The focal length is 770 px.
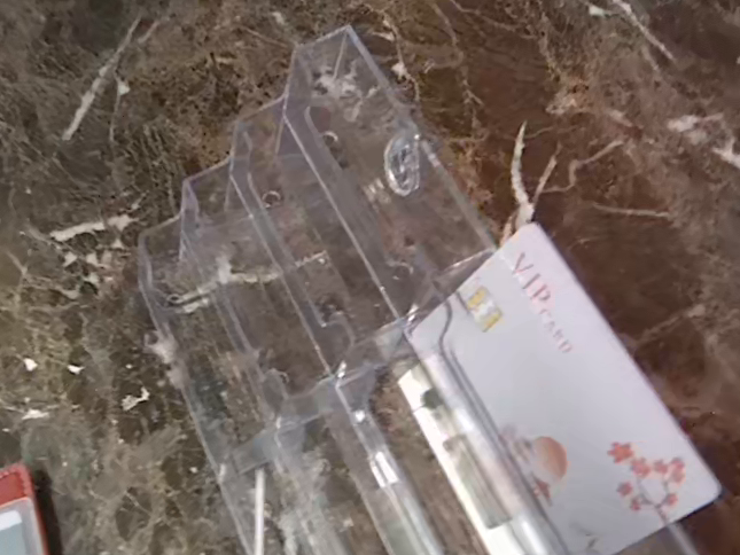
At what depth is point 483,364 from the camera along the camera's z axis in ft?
0.821

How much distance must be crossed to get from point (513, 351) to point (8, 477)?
7.85 inches

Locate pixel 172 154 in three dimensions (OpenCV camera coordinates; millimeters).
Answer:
(-101, -57, 380)

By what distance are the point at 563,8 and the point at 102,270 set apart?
0.915 feet

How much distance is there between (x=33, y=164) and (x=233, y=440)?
17.2 centimetres

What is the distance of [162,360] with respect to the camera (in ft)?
1.073

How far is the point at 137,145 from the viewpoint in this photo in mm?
380

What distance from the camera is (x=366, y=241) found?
281 millimetres

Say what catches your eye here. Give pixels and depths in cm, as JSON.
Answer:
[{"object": "racked card", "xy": [560, 390], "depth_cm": 23.5}]

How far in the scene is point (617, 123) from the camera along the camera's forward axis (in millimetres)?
411

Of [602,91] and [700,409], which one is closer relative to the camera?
[700,409]

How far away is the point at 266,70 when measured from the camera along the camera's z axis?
0.411 m

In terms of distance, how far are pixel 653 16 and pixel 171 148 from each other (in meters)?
0.264

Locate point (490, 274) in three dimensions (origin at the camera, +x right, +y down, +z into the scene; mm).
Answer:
(35, 0, 249)

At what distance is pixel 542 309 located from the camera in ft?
0.784

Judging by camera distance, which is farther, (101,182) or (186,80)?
(186,80)

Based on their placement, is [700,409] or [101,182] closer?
[700,409]

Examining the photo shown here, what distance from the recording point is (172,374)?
0.324 metres
